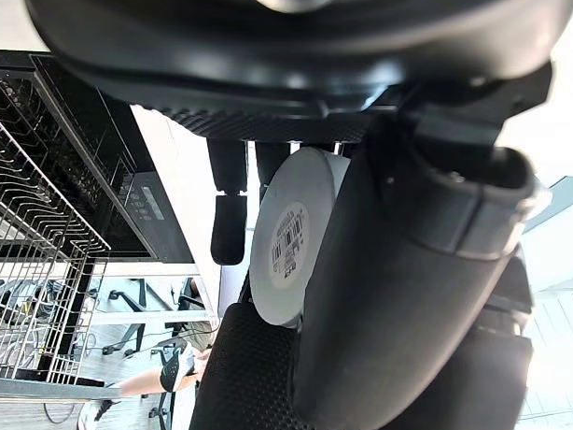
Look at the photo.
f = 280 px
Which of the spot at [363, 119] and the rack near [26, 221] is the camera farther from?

rack near [26, 221]

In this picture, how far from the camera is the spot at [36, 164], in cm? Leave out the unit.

50

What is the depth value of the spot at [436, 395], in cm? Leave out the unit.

7

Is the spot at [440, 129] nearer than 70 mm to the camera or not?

yes

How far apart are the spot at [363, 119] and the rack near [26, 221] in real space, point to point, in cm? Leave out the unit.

79

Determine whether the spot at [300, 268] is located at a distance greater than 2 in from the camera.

yes

